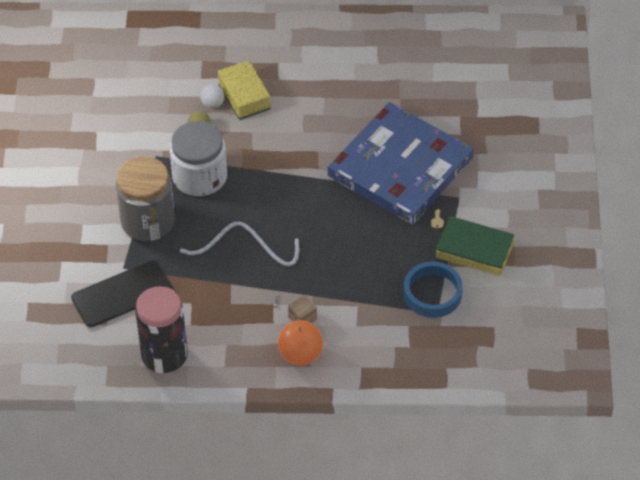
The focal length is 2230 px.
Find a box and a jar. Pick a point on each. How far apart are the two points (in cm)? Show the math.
Box: at (400, 162), depth ≈ 365.1 cm
Jar: at (198, 158), depth ≈ 357.2 cm
Gap in the image plane ≈ 32.6 cm
Depth gap = 365.1 − 357.2 = 7.9 cm
Total distance = √(gap in the image plane² + depth gap²) = √(32.6² + 7.9²) = 33.5 cm
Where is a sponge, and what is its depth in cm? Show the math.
Pixel: (244, 90)
Edges: (231, 66), (257, 113)
Apparent size = √((257 − 231)² + (113 − 66)²) = 54 px
Real size ≈ 9.5 cm
Distance = focal length × real size / apparent size = 2230 × 9.5 / 54 = 392.3 cm
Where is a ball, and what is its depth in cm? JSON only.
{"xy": [212, 96], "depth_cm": 373.0}
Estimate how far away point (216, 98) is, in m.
3.732
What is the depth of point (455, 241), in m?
3.552
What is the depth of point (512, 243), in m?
3.565
